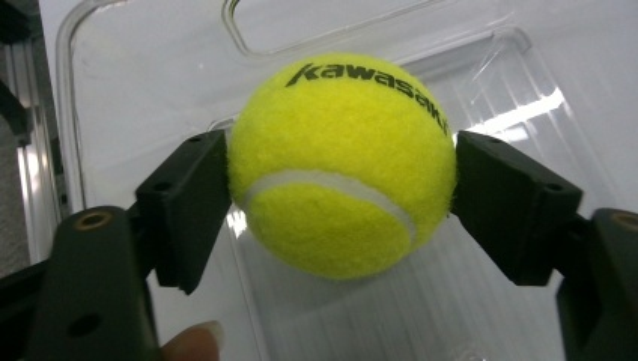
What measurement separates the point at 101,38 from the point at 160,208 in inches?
5.89

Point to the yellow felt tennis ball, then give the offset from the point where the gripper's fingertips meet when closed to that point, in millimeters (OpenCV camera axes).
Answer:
(342, 164), offset (1, 1, -26)

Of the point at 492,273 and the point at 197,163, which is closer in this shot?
the point at 197,163

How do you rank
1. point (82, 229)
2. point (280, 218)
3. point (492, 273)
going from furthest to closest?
1. point (492, 273)
2. point (280, 218)
3. point (82, 229)

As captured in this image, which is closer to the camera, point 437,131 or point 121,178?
point 437,131

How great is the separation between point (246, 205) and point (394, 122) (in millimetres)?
48

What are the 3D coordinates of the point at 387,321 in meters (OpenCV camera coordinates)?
(0.026, 0.053, 0.123)

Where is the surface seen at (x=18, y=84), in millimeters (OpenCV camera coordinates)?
(-868, -277, 938)

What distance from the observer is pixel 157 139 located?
0.15m

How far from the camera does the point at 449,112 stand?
0.14m

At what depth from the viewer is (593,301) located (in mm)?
66

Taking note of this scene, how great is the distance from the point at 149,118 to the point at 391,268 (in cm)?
13.0

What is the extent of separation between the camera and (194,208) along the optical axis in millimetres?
82

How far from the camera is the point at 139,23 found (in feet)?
0.56

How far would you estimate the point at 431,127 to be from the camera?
9.1 cm

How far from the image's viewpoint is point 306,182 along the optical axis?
84mm

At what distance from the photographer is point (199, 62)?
15.9 centimetres

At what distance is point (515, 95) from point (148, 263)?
5.86 inches
